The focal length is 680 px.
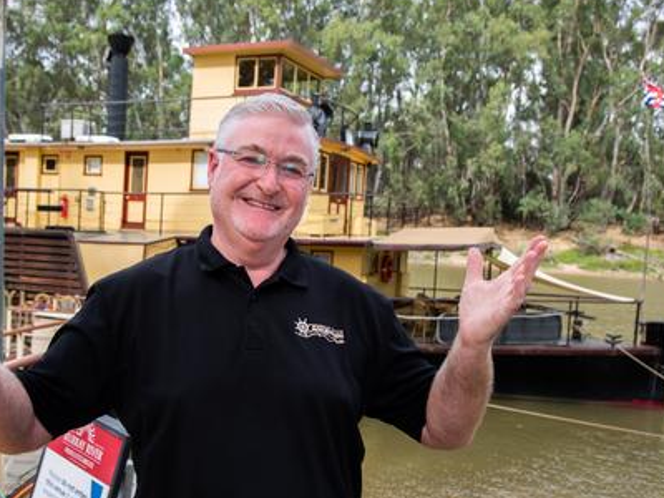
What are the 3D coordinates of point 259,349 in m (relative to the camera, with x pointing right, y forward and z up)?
(-0.18, 1.68, -0.25)

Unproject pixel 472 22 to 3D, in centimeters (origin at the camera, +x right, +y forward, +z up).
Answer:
(854, 4219, 1393)

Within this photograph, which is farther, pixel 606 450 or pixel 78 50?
pixel 78 50

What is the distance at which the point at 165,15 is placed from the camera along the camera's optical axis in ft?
146

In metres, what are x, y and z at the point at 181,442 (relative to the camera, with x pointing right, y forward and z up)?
(-0.36, 1.61, -0.46)

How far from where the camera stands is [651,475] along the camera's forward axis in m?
10.3

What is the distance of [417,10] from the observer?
44743 mm

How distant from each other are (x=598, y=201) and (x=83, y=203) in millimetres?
36764

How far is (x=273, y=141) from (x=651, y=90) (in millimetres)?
17747

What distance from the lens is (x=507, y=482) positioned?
9612 mm

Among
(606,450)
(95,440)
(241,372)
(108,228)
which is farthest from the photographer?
(108,228)

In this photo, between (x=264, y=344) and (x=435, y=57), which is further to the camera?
(x=435, y=57)

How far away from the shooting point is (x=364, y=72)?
42.7 meters

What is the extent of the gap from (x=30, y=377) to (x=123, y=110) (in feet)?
55.5

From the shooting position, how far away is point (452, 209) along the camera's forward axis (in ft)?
155

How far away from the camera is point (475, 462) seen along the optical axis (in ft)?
33.6

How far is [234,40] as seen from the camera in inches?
1756

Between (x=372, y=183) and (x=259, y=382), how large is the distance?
162 feet

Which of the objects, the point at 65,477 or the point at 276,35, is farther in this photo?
the point at 276,35

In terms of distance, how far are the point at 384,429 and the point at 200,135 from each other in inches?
294

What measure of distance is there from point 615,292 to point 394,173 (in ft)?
60.5

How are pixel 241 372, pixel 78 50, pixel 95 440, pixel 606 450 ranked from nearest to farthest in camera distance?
pixel 241 372 → pixel 95 440 → pixel 606 450 → pixel 78 50

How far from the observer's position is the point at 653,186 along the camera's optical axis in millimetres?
45489
